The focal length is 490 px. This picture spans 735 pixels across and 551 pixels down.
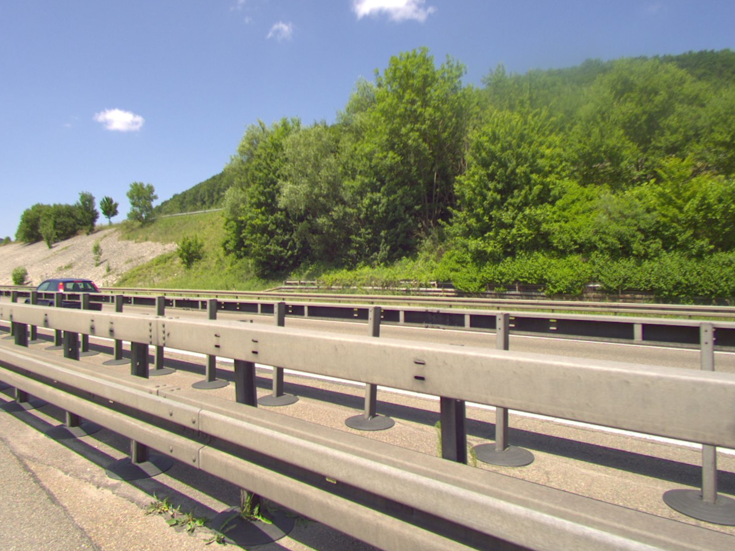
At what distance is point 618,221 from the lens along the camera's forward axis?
2098cm

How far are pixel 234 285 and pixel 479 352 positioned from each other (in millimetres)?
27662

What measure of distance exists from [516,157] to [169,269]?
34.6 meters

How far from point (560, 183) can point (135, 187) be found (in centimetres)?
6036

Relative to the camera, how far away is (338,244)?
30060mm

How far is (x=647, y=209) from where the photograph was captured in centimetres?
2104

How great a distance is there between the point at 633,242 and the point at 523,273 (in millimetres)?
4211

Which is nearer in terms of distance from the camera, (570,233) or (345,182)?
(570,233)

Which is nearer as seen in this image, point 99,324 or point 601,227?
point 99,324

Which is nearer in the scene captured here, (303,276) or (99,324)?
(99,324)

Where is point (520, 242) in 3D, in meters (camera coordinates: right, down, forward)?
(6.75, -1.45, 22.63)

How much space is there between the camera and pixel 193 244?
42.3 metres

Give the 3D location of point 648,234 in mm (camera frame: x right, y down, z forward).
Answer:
(11270, -1603, 20918)

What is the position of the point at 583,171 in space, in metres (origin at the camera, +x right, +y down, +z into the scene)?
(12.23, -5.78, 29.09)

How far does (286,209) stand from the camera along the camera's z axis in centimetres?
3256

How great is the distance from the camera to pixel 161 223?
65.1m

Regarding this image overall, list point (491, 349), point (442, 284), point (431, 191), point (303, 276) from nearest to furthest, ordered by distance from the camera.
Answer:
point (491, 349), point (442, 284), point (303, 276), point (431, 191)

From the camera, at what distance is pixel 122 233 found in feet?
223

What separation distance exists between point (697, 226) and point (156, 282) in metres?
40.1

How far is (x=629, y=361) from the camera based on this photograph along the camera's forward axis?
8.91 meters

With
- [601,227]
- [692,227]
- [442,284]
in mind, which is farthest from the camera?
[442,284]

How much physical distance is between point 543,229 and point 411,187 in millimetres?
9238

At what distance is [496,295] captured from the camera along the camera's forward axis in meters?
22.9
